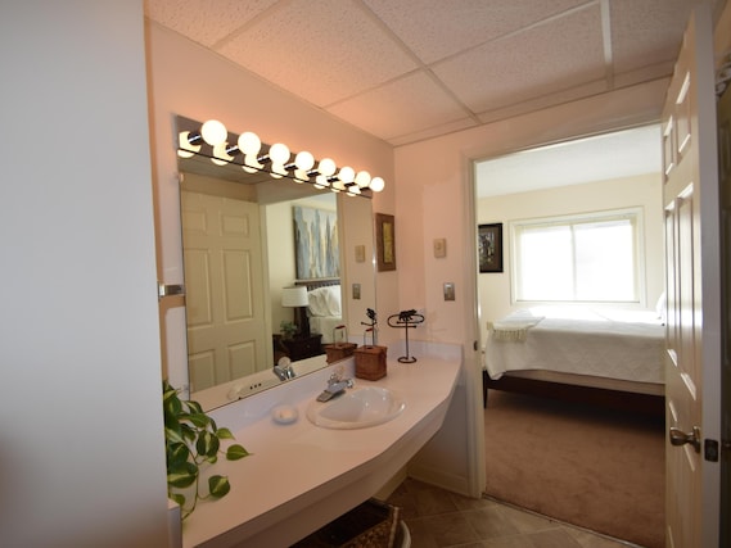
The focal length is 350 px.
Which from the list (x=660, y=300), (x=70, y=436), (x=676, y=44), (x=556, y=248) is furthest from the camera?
(x=556, y=248)

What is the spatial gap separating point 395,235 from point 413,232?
12 cm

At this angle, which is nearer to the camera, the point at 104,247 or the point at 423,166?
the point at 104,247

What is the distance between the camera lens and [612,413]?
3144 millimetres

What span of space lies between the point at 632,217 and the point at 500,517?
4078 millimetres

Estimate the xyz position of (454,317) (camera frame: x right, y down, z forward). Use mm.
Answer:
(531, 262, 2075)

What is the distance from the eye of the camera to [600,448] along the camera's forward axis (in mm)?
2591

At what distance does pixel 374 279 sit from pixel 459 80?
3.57 feet

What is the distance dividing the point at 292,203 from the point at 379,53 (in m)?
0.71

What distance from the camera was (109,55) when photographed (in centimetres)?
54

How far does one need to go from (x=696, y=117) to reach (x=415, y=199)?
1.41m

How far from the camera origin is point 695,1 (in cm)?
106

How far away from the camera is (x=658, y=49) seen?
51.8 inches

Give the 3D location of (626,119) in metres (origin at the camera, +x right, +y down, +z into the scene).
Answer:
(1.20, -0.71, 1.60)

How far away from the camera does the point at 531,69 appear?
4.66ft

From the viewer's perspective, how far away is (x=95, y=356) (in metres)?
0.51

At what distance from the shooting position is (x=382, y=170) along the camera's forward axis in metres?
2.13

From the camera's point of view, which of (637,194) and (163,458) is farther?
(637,194)

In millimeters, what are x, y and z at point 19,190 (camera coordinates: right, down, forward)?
(-456, -110, 452)

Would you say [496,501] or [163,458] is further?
[496,501]

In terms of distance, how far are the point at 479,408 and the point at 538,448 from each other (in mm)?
965

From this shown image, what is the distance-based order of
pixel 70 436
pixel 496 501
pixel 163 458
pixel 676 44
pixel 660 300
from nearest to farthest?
pixel 70 436 < pixel 163 458 < pixel 676 44 < pixel 496 501 < pixel 660 300

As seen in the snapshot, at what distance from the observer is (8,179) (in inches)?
17.4
